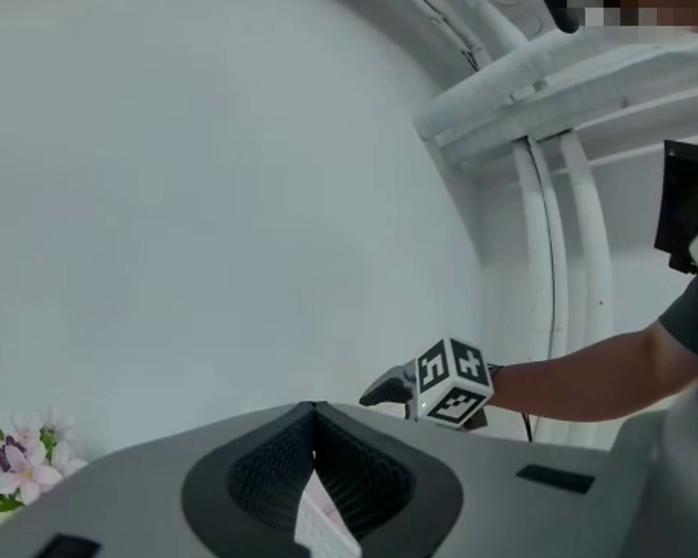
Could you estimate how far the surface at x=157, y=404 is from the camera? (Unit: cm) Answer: That's 29.5cm.
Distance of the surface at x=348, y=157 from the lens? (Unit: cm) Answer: 60.8cm from the camera.
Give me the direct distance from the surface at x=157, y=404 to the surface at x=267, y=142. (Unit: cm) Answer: Straight line: 60.0cm.
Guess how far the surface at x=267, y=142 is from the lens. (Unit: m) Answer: Around 0.470m.
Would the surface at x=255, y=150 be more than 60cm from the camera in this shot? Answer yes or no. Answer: no
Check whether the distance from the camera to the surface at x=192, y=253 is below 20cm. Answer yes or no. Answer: no
